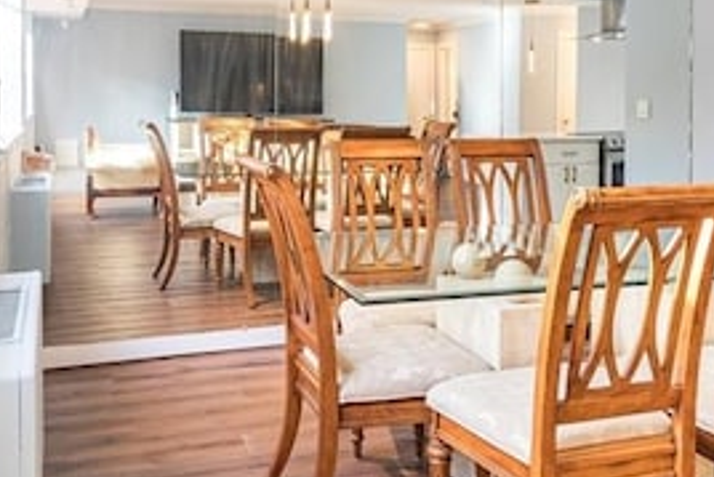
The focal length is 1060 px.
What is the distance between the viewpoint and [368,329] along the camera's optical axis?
3427 millimetres

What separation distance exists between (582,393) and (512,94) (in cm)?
335

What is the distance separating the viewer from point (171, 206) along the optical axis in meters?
5.97

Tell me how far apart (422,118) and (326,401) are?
274 cm

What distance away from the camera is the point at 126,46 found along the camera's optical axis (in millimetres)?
5607

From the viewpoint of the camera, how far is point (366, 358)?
3.02m

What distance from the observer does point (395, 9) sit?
5251mm

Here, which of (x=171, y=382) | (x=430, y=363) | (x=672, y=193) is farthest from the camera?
(x=171, y=382)

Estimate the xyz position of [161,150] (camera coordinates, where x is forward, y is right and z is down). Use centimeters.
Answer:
(565, -99, -46)

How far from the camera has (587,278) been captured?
7.26 feet

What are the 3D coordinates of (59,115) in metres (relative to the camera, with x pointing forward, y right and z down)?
(6.30, -1.67, -0.71)

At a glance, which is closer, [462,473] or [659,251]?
[659,251]

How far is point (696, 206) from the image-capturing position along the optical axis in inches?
87.0

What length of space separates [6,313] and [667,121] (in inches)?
161

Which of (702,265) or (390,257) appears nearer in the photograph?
(702,265)

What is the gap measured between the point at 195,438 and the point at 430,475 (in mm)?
1086

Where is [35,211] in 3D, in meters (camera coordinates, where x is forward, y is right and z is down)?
(5.87, -1.67, -0.15)

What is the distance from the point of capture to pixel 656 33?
574cm

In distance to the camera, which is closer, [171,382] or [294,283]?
[294,283]

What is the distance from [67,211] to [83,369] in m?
2.01

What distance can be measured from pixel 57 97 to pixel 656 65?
3.39 meters

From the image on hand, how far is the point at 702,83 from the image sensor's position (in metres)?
5.61

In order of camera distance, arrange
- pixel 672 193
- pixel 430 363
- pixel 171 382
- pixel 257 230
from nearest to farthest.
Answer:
pixel 672 193
pixel 430 363
pixel 171 382
pixel 257 230
